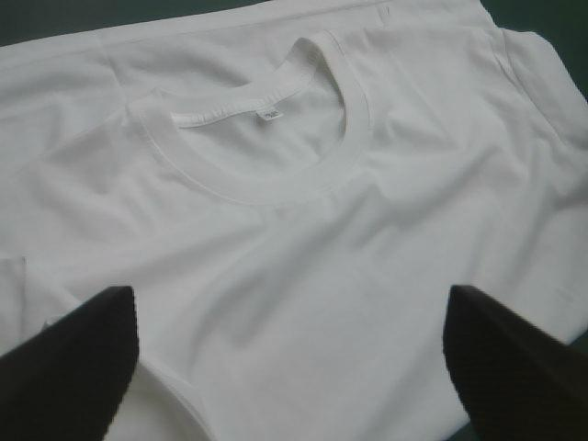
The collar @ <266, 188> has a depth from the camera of 33 cm.
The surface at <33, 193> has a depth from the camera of 28 cm.
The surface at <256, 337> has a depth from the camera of 28 cm.
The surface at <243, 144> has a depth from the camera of 33 cm.
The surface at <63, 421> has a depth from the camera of 9 cm.
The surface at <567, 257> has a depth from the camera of 37 cm.
